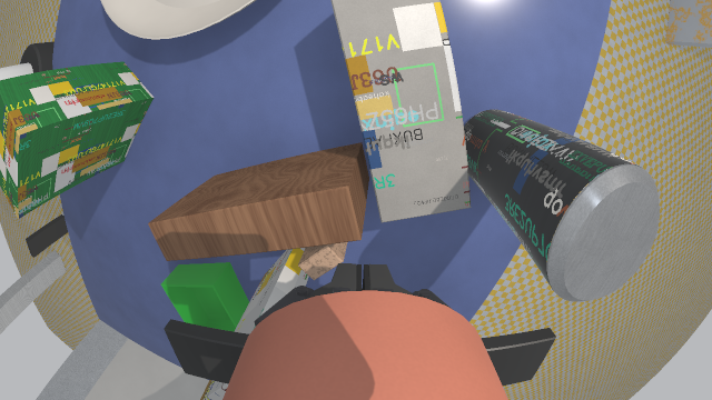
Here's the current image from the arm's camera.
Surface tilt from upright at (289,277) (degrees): 0 degrees
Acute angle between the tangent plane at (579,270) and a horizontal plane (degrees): 0 degrees
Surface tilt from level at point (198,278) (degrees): 90 degrees
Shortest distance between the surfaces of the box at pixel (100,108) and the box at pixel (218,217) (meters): 0.088 m
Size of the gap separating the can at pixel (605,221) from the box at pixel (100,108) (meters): 0.242 m
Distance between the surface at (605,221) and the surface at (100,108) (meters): 0.268 m
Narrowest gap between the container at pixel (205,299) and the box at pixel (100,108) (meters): 0.121 m
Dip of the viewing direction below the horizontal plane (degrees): 66 degrees
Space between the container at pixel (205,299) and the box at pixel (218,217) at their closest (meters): 0.061 m
